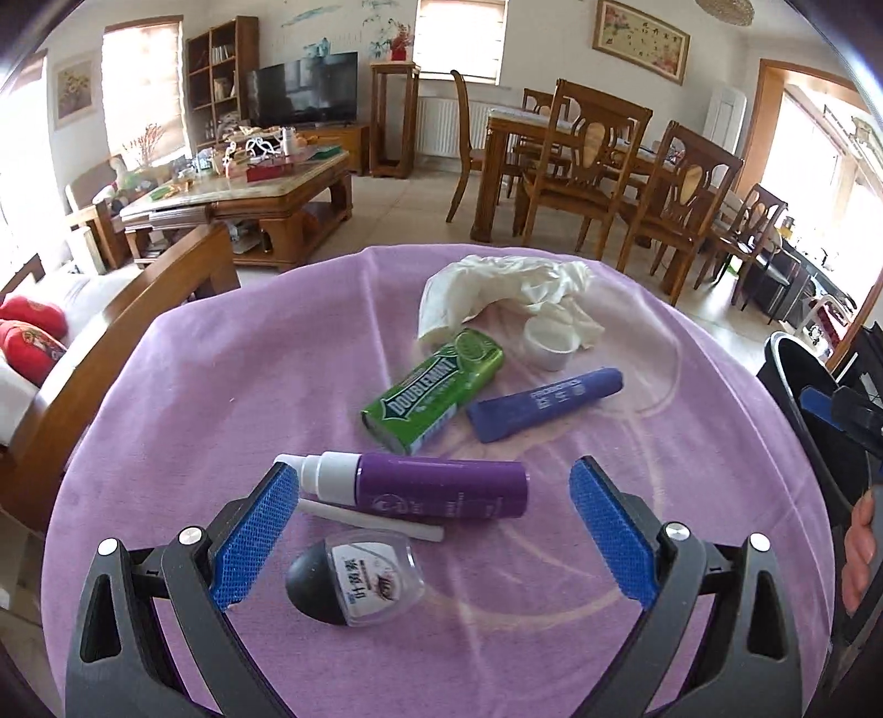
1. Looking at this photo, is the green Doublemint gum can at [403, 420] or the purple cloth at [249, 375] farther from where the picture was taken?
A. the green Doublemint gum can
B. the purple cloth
B. the purple cloth
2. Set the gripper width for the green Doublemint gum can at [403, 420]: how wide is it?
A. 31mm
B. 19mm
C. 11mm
A. 31mm
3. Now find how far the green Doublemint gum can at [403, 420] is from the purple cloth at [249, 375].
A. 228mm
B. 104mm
B. 104mm
